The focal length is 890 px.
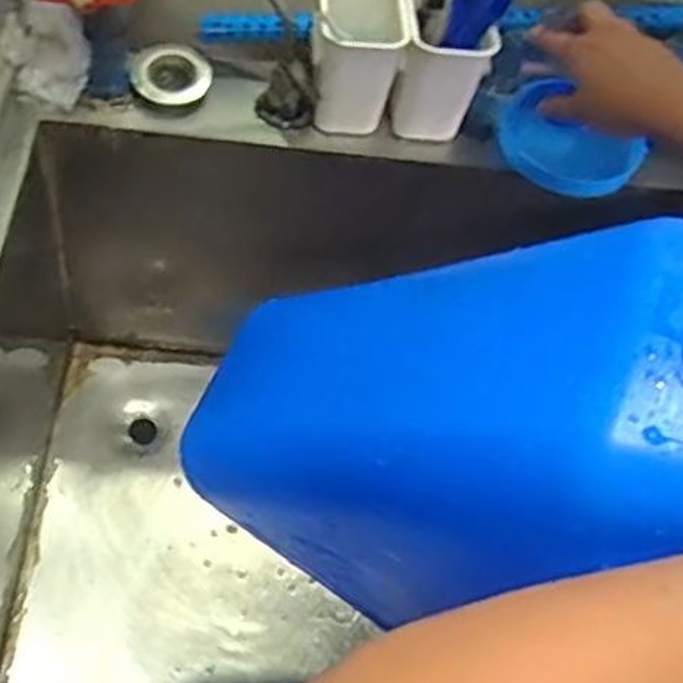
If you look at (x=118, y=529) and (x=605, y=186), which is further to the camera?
(x=118, y=529)

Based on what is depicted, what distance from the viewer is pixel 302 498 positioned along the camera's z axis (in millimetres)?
535

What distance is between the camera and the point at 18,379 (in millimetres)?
1041

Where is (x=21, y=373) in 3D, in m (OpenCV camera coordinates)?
(-0.384, 0.037, 1.043)

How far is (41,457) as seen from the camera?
1.025m

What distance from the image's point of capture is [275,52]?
31.38 inches

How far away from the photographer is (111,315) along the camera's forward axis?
42.93 inches

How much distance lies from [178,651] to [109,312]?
39.5cm

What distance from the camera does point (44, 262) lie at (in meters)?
1.018

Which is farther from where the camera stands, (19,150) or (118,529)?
(118,529)

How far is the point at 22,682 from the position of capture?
0.889 meters

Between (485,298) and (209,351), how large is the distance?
710mm

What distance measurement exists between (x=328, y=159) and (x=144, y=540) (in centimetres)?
47.1

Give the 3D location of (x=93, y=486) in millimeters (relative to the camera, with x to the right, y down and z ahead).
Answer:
(-284, 162, 1018)

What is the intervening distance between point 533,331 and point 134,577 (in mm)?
675

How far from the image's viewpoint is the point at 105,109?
0.763 metres

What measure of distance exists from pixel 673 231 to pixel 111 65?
0.520 m

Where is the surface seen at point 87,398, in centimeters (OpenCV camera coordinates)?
(-31.0, 6.7, 107.3)

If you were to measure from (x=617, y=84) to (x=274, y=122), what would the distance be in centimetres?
31.3

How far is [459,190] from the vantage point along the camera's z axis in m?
0.846
